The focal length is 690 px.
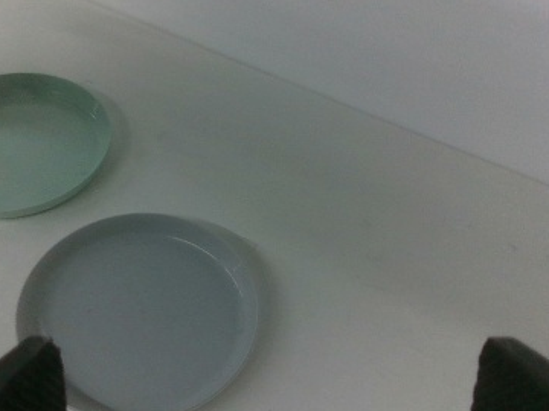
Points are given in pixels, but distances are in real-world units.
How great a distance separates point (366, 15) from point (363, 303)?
0.276 m

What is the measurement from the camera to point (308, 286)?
59.5 cm

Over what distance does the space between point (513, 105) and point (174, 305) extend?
1.188 feet

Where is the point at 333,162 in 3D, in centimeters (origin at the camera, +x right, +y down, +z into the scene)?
(5.8, -4.3, 69.1)

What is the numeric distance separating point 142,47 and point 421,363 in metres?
0.464

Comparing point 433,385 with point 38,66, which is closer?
point 433,385

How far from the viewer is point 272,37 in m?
0.739

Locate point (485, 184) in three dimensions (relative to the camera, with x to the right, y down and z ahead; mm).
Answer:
(205, -20, 687)

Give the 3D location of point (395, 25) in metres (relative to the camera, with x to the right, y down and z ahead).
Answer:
(0.114, -0.170, 0.657)

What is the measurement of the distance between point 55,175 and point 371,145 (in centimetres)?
31.4

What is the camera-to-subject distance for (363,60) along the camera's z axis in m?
0.703

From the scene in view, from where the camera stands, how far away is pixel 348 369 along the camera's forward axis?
0.549 m

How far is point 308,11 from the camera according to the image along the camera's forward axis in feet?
2.276

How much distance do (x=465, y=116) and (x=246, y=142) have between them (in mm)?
218

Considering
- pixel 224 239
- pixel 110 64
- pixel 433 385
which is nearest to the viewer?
pixel 433 385

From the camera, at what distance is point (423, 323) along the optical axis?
58.1cm

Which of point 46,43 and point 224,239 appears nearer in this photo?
point 224,239

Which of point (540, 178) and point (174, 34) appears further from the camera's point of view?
point (174, 34)

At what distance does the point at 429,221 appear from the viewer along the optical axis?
652 millimetres

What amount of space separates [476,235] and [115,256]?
1.073 feet

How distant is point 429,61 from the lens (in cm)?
66.7

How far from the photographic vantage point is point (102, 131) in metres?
0.670

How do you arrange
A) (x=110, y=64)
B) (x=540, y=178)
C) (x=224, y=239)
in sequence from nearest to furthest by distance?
1. (x=224, y=239)
2. (x=540, y=178)
3. (x=110, y=64)
